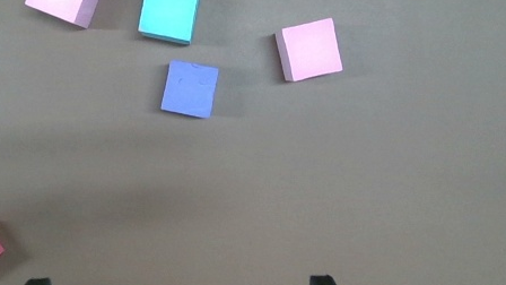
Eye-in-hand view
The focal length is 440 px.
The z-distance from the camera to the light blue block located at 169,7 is 0.50 m.
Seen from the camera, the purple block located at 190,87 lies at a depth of 0.51 m.
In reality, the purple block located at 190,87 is 0.06 m wide.
